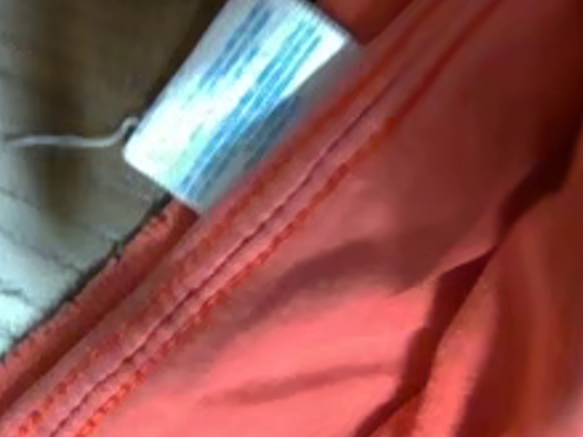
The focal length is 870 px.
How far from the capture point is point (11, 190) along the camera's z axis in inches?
4.94

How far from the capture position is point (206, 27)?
0.406 feet

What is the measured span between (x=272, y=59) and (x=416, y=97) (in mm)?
22

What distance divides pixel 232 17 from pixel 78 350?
5.5cm

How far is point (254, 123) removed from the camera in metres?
0.127

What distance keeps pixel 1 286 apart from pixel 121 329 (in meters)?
0.020

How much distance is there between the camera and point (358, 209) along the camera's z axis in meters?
0.133

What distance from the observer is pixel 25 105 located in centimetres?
12.2

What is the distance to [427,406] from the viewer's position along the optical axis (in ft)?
0.465

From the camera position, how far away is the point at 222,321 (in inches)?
5.19

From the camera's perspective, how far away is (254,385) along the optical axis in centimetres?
13.6

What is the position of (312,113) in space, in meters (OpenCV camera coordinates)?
(0.003, -0.015, 0.128)

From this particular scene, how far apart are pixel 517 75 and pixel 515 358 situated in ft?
0.141

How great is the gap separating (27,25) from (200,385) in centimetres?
5.9

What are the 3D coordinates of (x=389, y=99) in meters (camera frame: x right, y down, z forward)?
(0.014, -0.017, 0.129)

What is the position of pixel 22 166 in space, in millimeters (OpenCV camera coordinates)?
(-39, -8, 125)

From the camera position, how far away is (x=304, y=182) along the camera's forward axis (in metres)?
0.129
